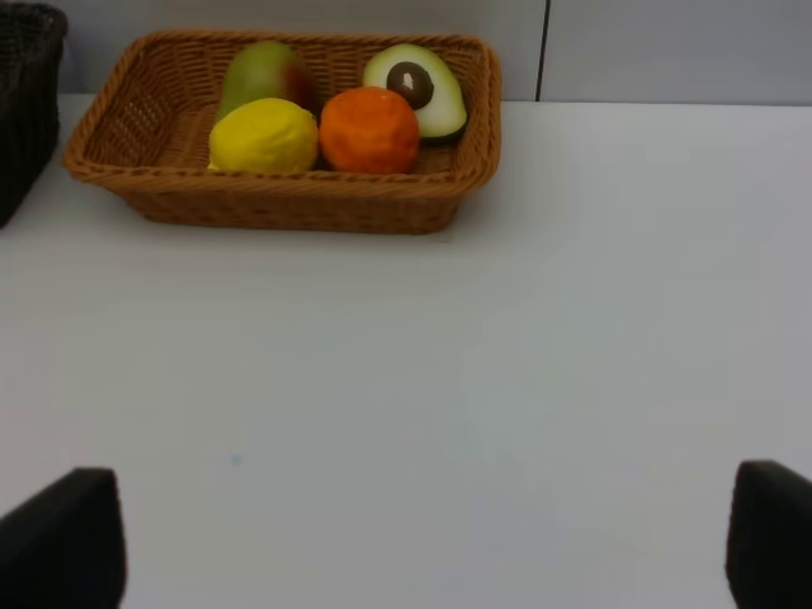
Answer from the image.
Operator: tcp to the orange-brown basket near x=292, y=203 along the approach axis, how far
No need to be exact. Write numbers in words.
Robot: forty-two centimetres
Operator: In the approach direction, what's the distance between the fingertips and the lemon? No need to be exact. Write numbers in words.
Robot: forty-three centimetres
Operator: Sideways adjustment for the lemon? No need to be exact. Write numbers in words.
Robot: ten centimetres left
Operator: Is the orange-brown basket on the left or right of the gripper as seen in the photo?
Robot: left
